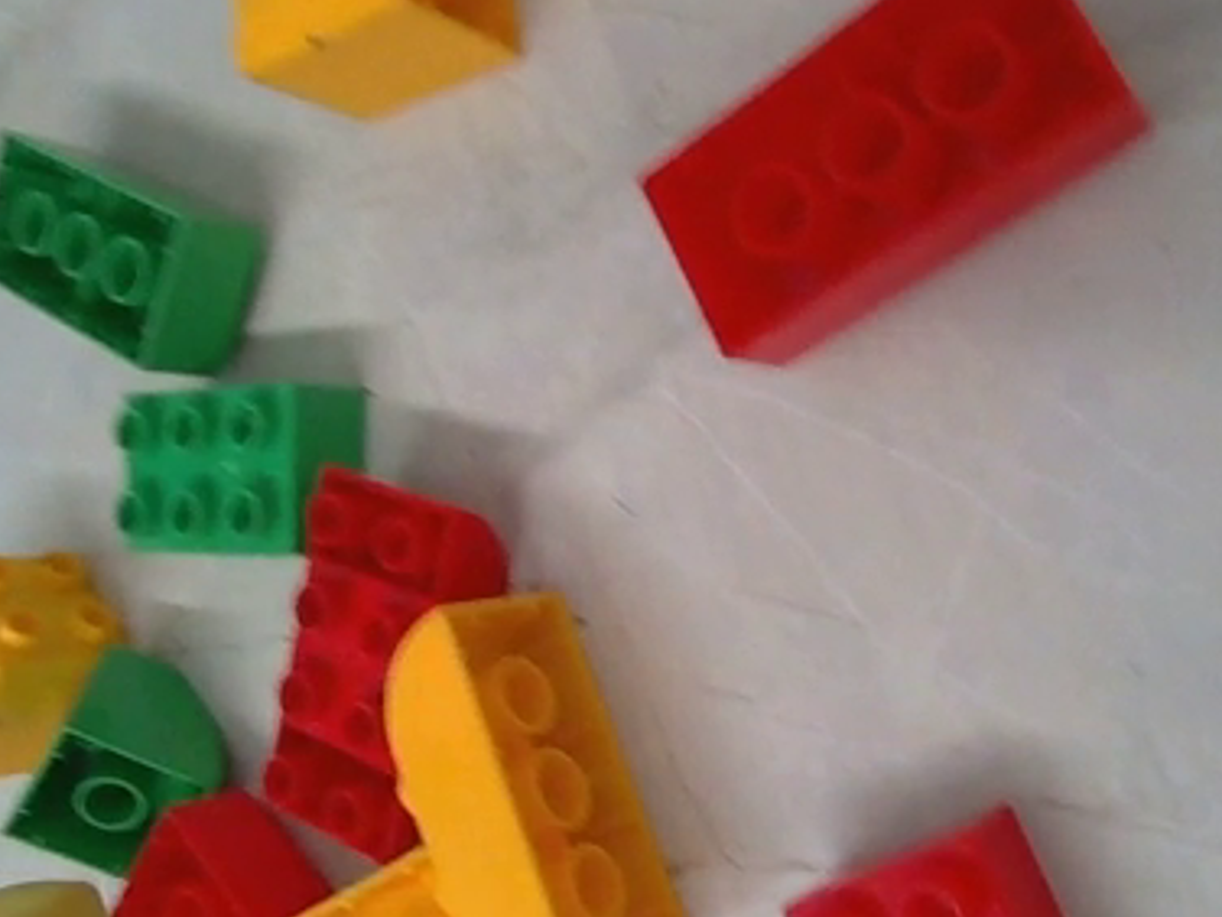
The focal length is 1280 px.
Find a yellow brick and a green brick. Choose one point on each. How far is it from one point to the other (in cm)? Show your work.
Yellow brick: at (515, 785), depth ≈ 19.2 cm
Green brick: at (141, 268), depth ≈ 25.7 cm
Gap across the image ≈ 12.3 cm
Depth gap = 25.7 - 19.2 = 6.5 cm
Distance = √(gap across the image² + depth gap²) = √(12.3² + 6.5²) = 13.9 cm
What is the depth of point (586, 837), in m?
0.204
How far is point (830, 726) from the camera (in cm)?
19.8
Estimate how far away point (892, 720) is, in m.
0.193
